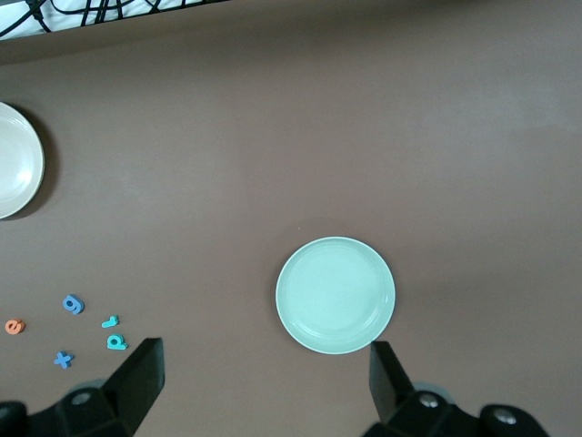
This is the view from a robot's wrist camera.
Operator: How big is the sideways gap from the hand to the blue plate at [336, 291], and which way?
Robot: Right by 89 millimeters.
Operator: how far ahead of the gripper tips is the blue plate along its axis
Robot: About 425 millimeters.
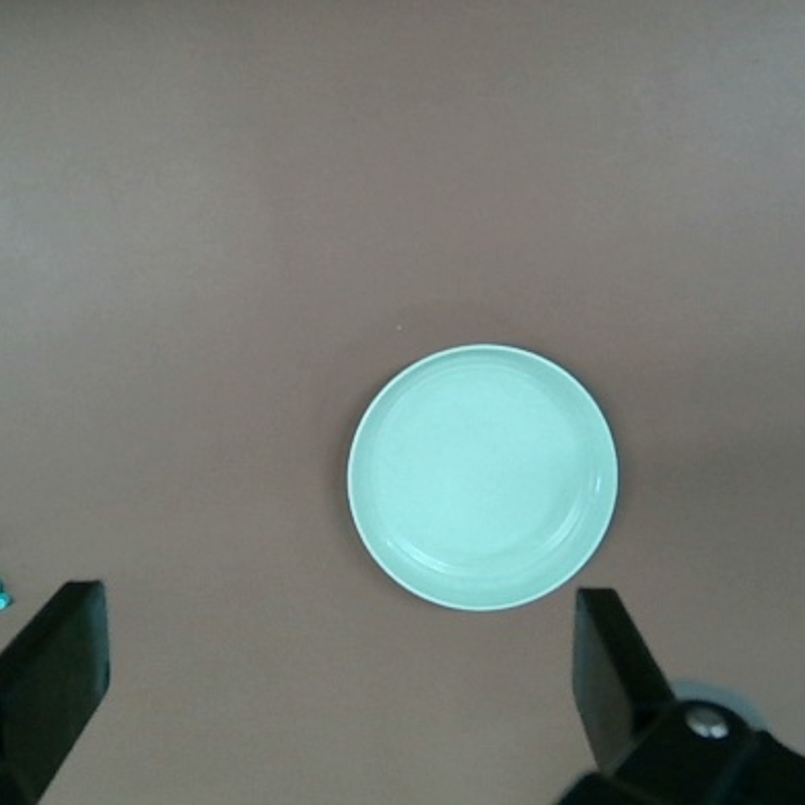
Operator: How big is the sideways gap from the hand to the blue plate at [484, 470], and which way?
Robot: Right by 78 millimeters.
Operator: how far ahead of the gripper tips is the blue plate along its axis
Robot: About 426 millimeters.
